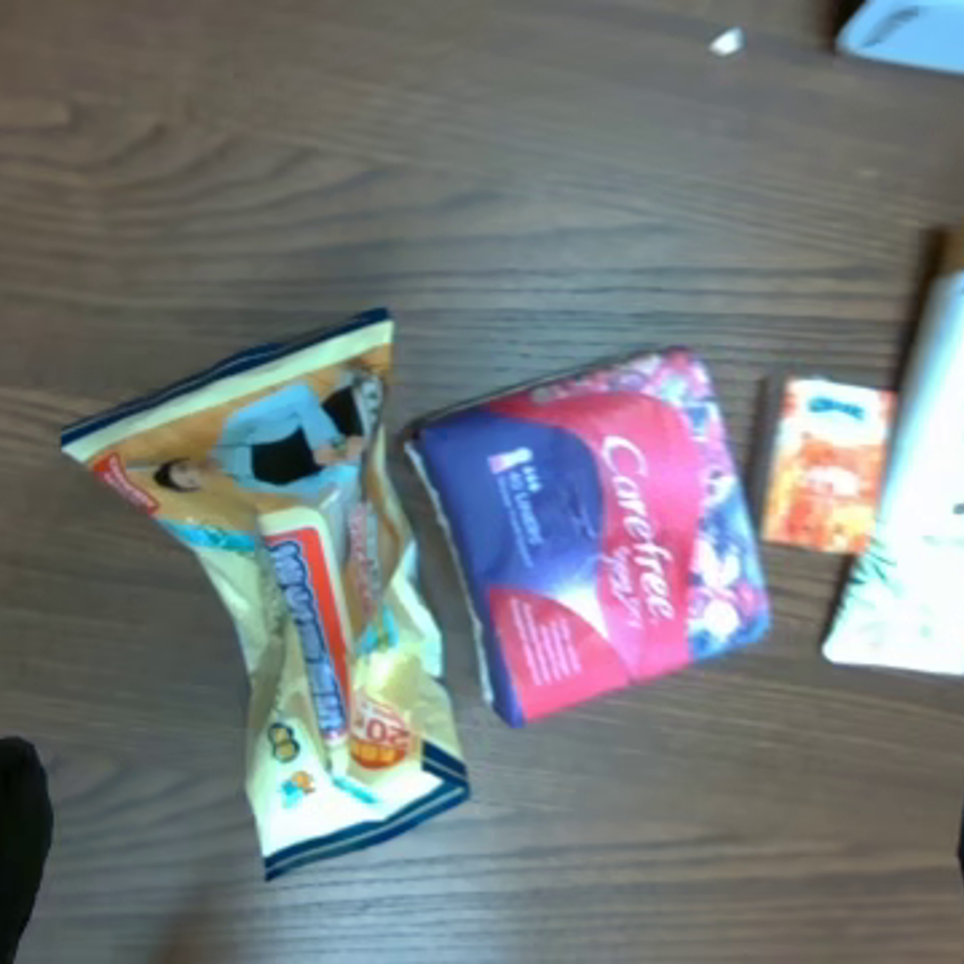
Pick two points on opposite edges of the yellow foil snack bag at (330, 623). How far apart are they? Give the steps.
Physical size ≈ 20.6 cm
Edges: (219, 365), (416, 822)
Size in the image = √((416 - 219)² + (822 - 365)²) = 498 px
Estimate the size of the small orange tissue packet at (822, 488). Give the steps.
Physical size ≈ 7.3 cm
Edges: (813, 546), (839, 385)
Size in the image = √((839 - 813)² + (546 - 385)²) = 163 px
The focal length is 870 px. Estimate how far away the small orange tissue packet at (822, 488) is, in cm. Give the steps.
Distance = focal length × physical size / size in the image = 870 × 7.3 / 163 = 39.0 cm
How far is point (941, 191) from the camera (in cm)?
40.9
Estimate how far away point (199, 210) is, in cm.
37.5
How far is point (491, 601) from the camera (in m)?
0.347
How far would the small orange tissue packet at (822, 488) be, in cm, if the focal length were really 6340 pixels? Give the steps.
Distance = focal length × physical size / size in the image = 6340 × 7.3 / 163 = 283.9 cm
